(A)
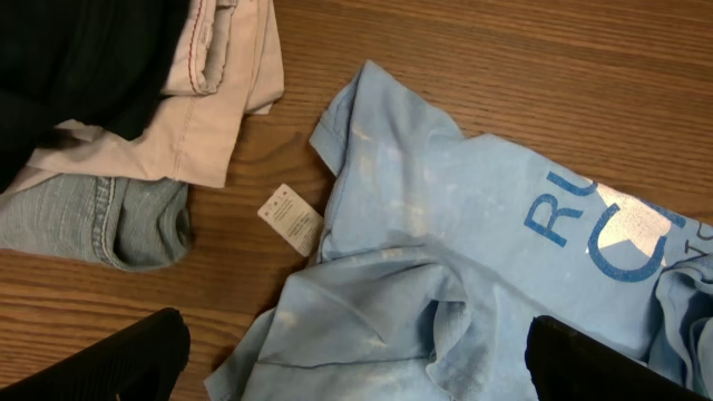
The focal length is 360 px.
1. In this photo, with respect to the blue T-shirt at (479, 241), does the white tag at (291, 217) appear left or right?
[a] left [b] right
[a]
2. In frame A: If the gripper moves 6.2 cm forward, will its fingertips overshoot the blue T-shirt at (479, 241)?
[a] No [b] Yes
[a]
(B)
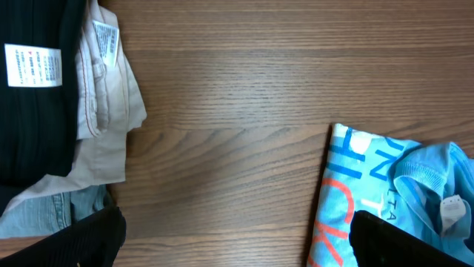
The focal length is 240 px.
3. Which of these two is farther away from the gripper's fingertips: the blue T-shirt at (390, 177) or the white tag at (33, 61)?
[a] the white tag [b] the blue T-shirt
[b]
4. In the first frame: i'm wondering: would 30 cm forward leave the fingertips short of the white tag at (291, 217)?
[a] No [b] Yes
[a]
